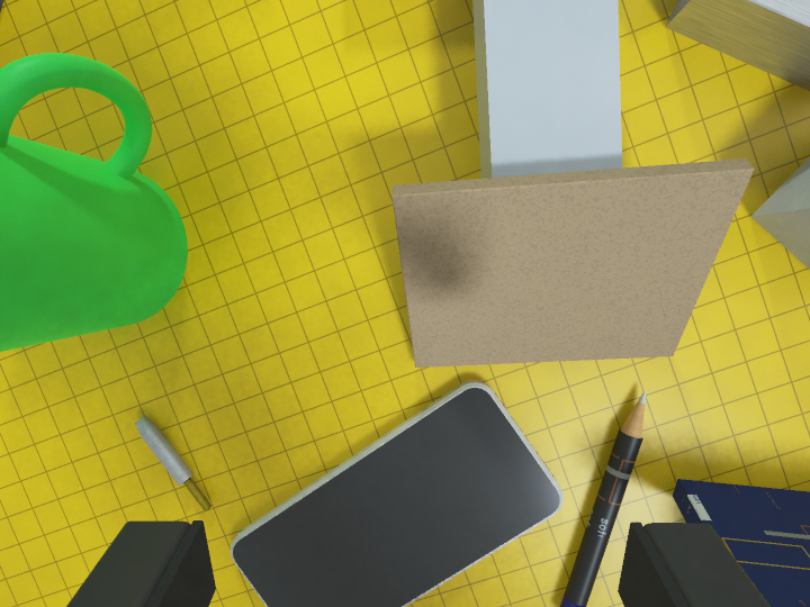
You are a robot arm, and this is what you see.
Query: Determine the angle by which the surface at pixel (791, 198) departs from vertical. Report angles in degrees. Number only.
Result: 0
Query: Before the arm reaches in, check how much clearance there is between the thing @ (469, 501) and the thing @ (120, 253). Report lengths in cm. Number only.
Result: 11
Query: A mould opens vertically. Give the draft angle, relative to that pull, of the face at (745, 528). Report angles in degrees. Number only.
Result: 18
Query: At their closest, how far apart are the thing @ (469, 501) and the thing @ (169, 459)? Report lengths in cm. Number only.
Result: 2
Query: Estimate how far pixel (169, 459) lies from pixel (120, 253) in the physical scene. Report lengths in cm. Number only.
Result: 11
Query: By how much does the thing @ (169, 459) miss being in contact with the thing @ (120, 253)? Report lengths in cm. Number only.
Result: 4
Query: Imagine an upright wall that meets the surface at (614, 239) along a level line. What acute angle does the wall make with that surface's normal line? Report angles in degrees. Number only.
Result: 40
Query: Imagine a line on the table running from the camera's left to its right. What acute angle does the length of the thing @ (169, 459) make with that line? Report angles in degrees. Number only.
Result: 53
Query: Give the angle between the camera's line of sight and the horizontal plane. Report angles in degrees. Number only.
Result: 83
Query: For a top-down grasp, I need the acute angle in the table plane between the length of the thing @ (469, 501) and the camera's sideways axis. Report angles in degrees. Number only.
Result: 35
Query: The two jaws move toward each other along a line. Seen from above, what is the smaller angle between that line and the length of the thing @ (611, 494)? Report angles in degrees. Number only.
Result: 74
